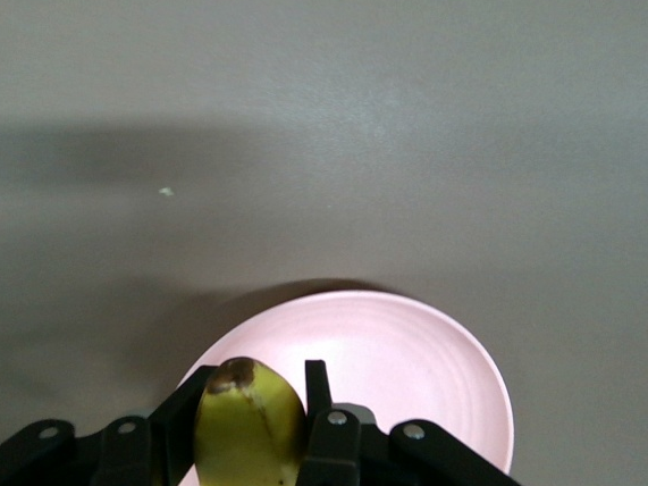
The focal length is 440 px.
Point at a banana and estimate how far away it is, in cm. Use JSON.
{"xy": [252, 427], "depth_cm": 12.0}
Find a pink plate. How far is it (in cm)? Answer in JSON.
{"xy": [398, 378], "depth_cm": 24.0}
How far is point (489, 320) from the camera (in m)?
0.25
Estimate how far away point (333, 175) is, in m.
0.23
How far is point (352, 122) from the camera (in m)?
0.22
